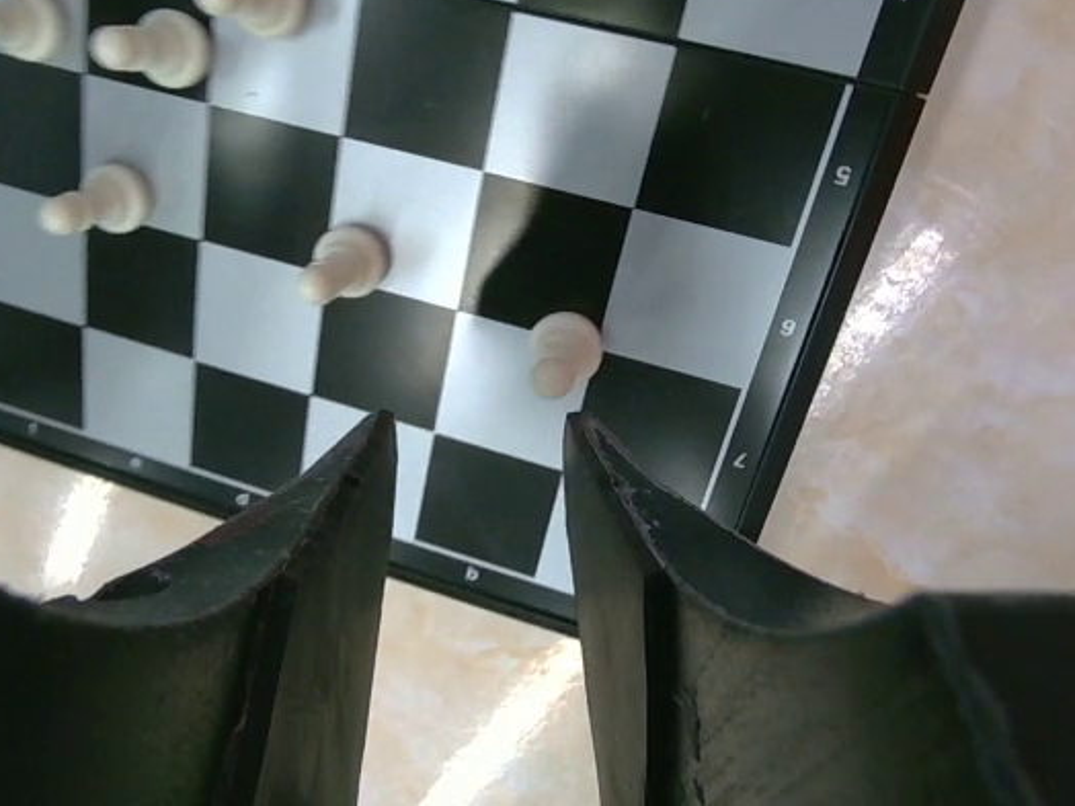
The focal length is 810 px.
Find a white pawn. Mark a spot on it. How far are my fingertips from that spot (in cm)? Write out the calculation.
Where the fingertips would meet: pixel (480, 429), depth ≈ 14.9 cm
White pawn: pixel (165, 46), depth ≈ 16.4 cm
Ahead = object depth - fingertip depth = 16.4 - 14.9 = 1.5 cm
Right of the fingertips ≈ -6.5 cm
Down from the fingertips ≈ -7.7 cm
Distance = √(ahead² + right² + down²) = √(1.5² + (-6.5)² + (-7.7)²) = 10.2 cm
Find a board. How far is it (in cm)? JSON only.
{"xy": [612, 66], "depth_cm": 15.4}
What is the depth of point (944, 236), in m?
0.17
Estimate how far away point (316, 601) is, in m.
0.08
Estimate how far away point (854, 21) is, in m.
0.14
